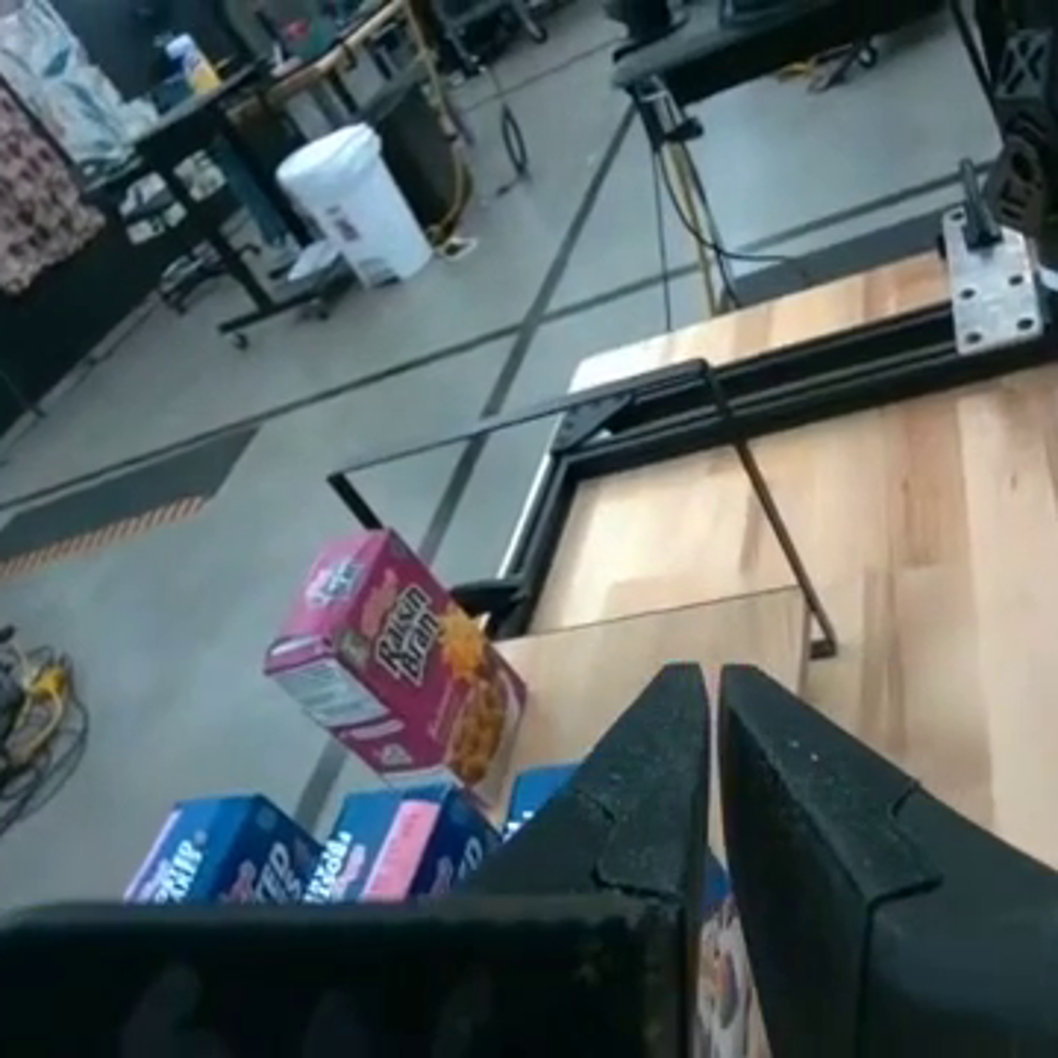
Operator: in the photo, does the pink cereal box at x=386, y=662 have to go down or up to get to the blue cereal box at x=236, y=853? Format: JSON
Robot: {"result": "down"}
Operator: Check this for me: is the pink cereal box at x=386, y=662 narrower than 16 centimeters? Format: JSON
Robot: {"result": true}
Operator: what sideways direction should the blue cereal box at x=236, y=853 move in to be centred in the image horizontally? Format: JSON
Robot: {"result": "right"}
